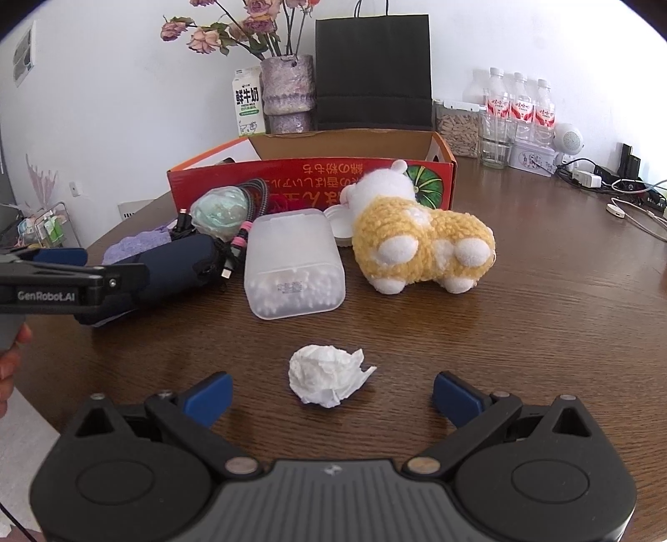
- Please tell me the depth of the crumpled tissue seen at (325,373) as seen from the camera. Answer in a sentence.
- The z-distance from the camera to the crumpled tissue seen at (325,373) is 6in.
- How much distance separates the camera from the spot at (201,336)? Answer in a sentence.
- Seen from the camera, the spot at (201,336) lies at a depth of 8in.
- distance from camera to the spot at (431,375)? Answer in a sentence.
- The spot at (431,375) appears at a camera distance of 6in.
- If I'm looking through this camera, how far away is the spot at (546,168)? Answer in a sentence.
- The camera sees the spot at (546,168) at a depth of 20in.
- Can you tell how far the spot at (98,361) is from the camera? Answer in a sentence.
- From the viewpoint of this photo, the spot at (98,361) is 7in away.
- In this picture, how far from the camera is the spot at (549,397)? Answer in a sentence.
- Judging by eye, the spot at (549,397) is 6in from the camera.
